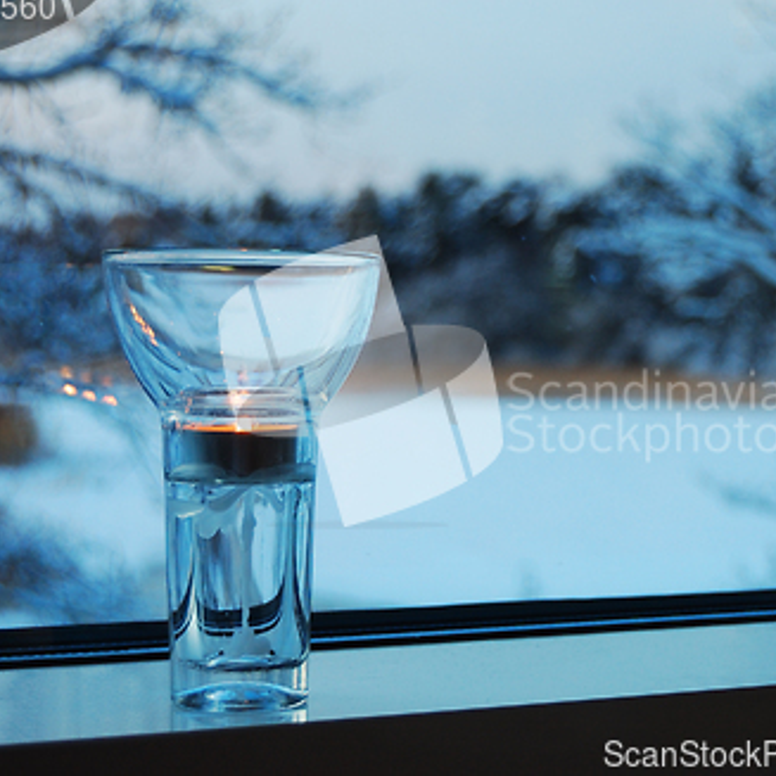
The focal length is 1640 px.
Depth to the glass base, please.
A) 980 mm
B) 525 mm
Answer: B) 525 mm
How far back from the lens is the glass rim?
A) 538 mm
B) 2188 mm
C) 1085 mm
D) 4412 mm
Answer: A) 538 mm
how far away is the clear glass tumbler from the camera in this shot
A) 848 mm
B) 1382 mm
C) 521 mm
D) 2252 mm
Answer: C) 521 mm
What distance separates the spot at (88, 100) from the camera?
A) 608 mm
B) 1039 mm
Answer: A) 608 mm
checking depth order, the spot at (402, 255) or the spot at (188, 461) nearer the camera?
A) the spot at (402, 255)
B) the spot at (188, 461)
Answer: B) the spot at (188, 461)
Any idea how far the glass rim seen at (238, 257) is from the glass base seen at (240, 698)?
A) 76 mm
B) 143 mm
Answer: B) 143 mm
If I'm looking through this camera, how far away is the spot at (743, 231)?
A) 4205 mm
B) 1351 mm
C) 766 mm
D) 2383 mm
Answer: C) 766 mm
